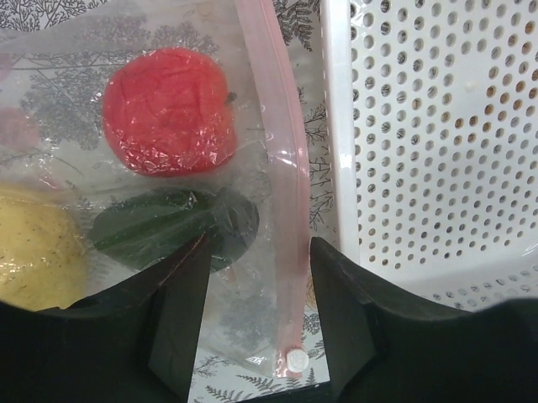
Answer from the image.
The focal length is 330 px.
Relative to the dark green avocado, does the gripper go away from or toward it when sliding slightly right in the camera's view?
=> Away from.
After exchanging the two side halves of this picture, would the left half contain the dark green avocado?
=> No.
If this photo were flipped left to right, would the white slider appear to the left or right of the yellow fruit seen at (34, 252)?
=> Left.
If an object sitting exactly at the photo's centre swapped places with the red fruit seen at (167, 111), which way would that object move, right or left?
=> Left.
Swiping the yellow fruit seen at (34, 252) toward the gripper: right or left, from the camera's view?
=> Right.
Pulling the red fruit seen at (167, 111) toward the side edge of the photo it's closest to: left or right?
=> Left.
